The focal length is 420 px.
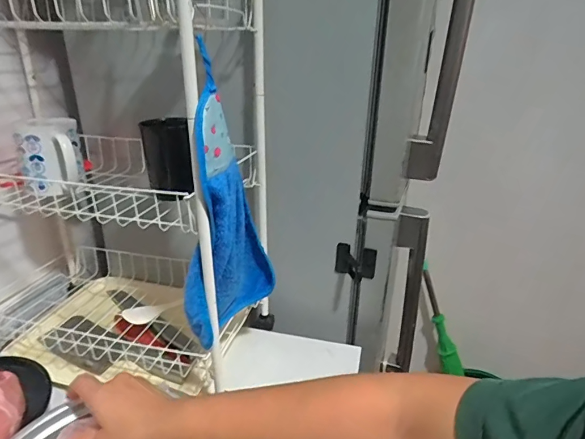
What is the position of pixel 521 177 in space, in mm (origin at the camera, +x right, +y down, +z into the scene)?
(539, -98, 993)

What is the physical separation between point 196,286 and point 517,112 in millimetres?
622

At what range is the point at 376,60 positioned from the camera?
1.891 feet

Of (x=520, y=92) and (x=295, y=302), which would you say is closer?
(x=520, y=92)

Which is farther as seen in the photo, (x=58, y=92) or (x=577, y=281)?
(x=577, y=281)

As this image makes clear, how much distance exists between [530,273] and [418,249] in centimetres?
76.2

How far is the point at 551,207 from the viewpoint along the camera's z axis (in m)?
1.045

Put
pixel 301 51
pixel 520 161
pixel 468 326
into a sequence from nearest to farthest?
pixel 301 51
pixel 520 161
pixel 468 326

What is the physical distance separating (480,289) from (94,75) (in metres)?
1.243

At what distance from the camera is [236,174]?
19.31 inches

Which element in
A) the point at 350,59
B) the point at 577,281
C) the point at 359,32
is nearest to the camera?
the point at 359,32

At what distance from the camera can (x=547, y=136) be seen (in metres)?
0.801

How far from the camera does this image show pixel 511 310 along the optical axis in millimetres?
1397

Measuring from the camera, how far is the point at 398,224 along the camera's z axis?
0.706 metres

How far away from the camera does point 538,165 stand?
92.7 cm

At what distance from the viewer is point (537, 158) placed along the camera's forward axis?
2.946ft

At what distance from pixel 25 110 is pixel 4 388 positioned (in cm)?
43.6

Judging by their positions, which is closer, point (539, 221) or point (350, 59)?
point (350, 59)

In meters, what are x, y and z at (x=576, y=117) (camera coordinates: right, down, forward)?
(0.486, -0.174, 0.723)

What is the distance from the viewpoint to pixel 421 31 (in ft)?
2.065

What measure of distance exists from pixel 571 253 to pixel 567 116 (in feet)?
2.029

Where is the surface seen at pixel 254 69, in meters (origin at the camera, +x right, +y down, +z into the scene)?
(-0.053, -0.210, 0.590)

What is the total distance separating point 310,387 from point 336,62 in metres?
0.579
